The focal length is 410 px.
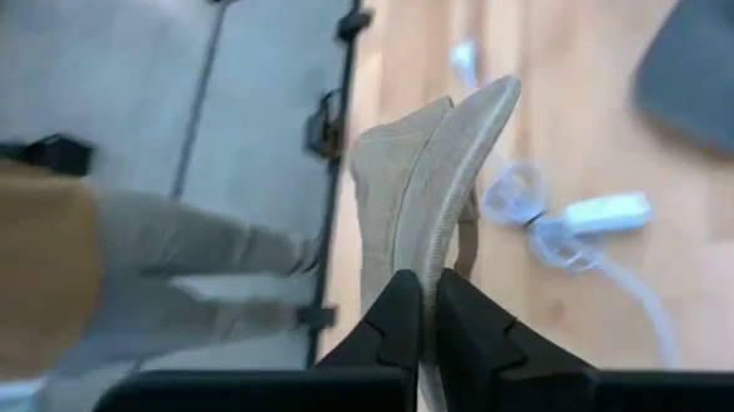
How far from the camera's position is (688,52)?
1.093 ft

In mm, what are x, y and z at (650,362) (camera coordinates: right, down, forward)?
(230, 127, 312)

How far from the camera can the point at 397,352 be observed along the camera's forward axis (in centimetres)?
6.1

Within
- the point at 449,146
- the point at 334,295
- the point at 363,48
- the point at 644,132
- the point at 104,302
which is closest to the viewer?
the point at 449,146

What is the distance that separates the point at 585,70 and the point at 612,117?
0.062 m

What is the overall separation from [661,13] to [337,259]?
1.424 feet

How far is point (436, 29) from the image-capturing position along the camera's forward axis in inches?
21.11

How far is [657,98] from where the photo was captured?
0.343m

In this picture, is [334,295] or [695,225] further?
[334,295]

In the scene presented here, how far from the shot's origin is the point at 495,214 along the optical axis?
41.3 centimetres

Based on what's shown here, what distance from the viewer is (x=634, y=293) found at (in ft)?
1.088

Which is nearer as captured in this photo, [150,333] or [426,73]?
[426,73]

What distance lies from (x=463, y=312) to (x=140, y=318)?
0.882 meters

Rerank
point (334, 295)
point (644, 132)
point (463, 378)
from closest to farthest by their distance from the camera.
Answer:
point (463, 378), point (644, 132), point (334, 295)

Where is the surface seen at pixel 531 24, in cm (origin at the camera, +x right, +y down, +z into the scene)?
(19.0, -21.0, 46.3)

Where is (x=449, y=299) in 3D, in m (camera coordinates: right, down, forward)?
(0.017, 0.019, 0.082)

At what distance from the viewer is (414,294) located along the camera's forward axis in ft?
0.279

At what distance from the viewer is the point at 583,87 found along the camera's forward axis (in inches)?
16.06

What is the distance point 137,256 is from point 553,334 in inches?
29.51

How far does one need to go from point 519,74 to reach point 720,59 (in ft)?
0.592

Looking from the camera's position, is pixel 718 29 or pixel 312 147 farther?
pixel 312 147

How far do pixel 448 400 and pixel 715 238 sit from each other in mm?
354

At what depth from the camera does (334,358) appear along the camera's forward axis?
0.196ft
